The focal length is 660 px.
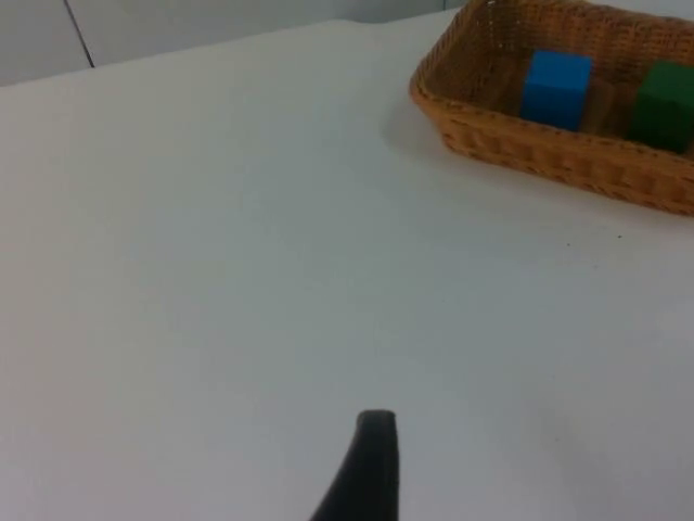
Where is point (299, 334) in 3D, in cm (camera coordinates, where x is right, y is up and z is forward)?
(-3.7, -4.4, 47.5)

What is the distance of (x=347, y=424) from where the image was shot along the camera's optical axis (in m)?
0.43

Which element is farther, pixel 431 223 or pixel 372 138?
pixel 372 138

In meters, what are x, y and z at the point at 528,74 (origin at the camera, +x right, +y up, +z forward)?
(0.146, 0.164, 0.553)

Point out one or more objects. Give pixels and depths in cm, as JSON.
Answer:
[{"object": "basket", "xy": [542, 152], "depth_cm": 53.0}, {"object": "blue cube", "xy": [555, 88], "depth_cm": 54.0}]

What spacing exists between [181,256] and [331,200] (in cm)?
13.1

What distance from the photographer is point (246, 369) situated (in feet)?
1.50

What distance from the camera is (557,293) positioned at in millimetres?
486

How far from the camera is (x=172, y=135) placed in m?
0.63

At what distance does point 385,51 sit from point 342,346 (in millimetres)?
367

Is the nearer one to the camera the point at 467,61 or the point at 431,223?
the point at 431,223

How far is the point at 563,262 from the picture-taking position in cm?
50.4

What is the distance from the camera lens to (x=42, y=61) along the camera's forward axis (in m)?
0.68

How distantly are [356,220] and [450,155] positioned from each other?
0.370ft

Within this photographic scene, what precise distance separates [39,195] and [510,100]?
0.43 meters

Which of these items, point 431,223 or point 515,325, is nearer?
point 515,325

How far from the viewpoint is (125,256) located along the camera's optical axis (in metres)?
0.53

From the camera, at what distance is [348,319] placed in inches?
18.96
